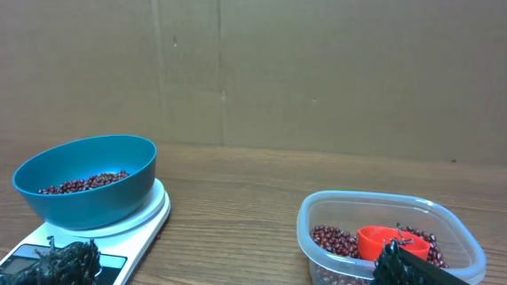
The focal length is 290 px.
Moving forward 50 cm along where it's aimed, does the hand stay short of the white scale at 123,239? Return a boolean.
False
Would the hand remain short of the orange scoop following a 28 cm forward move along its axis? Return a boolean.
False
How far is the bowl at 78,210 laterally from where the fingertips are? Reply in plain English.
For the bowl at 78,210: 17.4 cm left.
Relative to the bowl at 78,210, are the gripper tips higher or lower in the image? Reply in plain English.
The gripper tips are lower in the image.
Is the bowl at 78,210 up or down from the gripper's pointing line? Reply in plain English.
For pointing at the bowl at 78,210, the required vertical shift in the tool frame is down.
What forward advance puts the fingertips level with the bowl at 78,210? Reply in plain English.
18.2 cm.
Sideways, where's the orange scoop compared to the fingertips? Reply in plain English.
About 14.5 cm right.
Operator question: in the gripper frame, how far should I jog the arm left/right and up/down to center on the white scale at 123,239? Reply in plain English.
The sideways and vertical offset from the gripper's axis to the white scale at 123,239 is 14.1 cm left and 16.8 cm down.
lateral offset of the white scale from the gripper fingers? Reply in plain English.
14.1 cm left to line up with the white scale.
